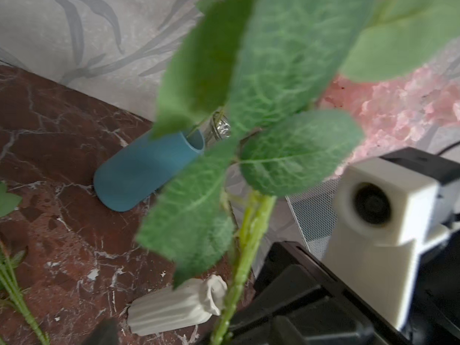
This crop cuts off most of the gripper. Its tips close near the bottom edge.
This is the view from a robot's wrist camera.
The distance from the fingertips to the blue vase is 0.339 m.
